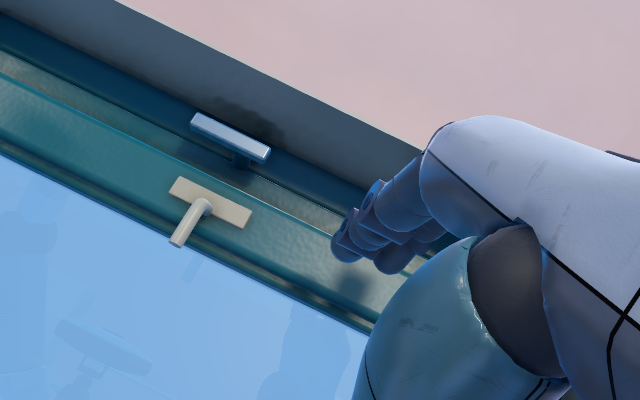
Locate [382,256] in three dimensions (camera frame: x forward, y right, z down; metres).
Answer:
(0.259, 0.033, 0.030)

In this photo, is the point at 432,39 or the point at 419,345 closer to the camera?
the point at 419,345

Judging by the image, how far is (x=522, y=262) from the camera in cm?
9.0

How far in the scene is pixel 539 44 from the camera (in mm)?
336

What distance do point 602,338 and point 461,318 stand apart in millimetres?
26

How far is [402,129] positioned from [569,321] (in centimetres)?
21.9

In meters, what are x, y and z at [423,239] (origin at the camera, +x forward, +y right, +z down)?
(0.244, 0.052, 0.020)

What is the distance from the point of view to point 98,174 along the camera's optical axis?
302mm

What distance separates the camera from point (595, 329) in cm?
7.3

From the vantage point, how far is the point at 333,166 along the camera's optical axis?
34.1 cm

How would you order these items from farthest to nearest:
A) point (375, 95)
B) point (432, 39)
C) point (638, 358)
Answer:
point (432, 39)
point (375, 95)
point (638, 358)

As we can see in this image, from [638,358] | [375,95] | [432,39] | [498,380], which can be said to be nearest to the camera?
[638,358]

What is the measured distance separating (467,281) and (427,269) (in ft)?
0.037

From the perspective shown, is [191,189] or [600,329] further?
[191,189]

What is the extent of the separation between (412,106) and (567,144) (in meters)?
0.195

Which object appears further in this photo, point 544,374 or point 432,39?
point 432,39

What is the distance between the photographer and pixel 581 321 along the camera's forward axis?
0.075m

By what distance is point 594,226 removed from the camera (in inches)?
3.20

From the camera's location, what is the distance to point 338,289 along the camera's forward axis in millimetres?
301

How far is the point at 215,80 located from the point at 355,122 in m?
0.096

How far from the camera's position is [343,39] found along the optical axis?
306 mm

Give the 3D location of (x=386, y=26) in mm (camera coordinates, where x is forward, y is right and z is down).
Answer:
(317, 43, -113)

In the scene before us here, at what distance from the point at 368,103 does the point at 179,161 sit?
0.417 feet
